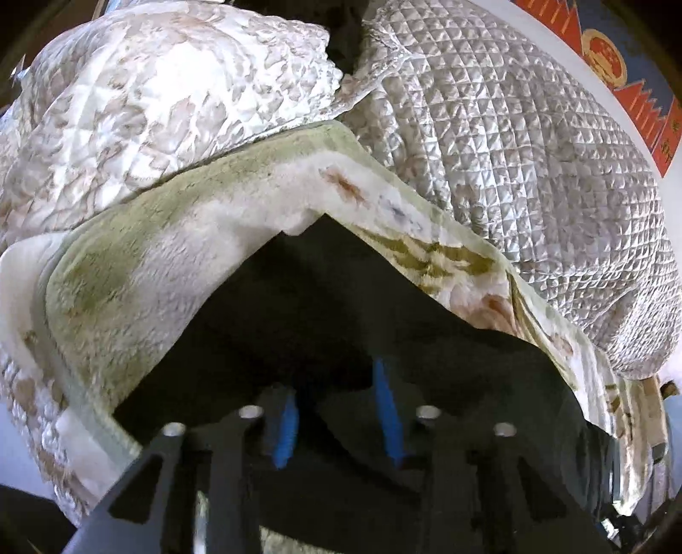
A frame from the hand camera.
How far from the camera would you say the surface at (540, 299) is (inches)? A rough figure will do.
The surface at (540, 299) sits about 17 inches away.
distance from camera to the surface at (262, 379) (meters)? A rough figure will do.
About 0.12 meters.
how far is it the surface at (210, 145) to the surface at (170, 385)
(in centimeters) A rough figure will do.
Roughly 20 centimeters in a straight line.
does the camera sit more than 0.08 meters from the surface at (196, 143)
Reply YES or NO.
YES
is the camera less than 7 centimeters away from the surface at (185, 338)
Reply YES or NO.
NO
